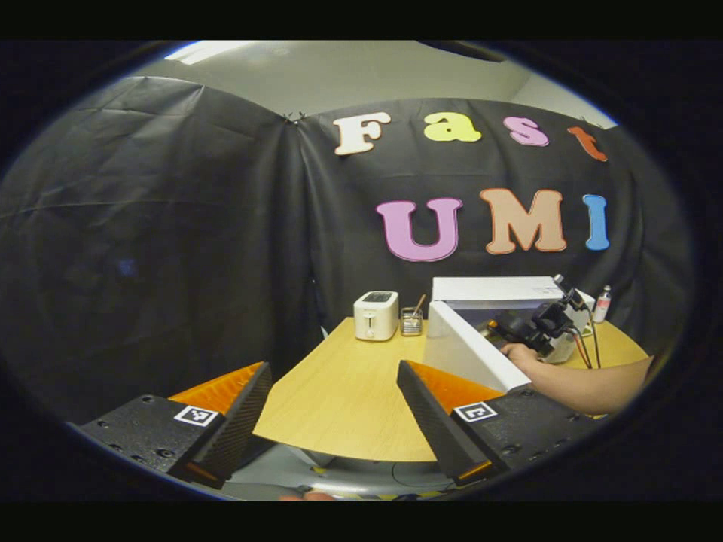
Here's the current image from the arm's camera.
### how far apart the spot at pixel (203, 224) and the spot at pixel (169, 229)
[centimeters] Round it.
approx 11 centimeters

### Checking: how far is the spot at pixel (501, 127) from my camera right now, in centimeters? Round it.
65 centimeters from the camera.

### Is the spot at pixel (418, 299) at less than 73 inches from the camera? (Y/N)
Y

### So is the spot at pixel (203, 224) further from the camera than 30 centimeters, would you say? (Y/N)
Y

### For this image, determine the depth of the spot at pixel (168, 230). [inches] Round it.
Its depth is about 18 inches.

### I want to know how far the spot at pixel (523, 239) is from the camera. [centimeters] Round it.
Roughly 75 centimeters from the viewpoint.

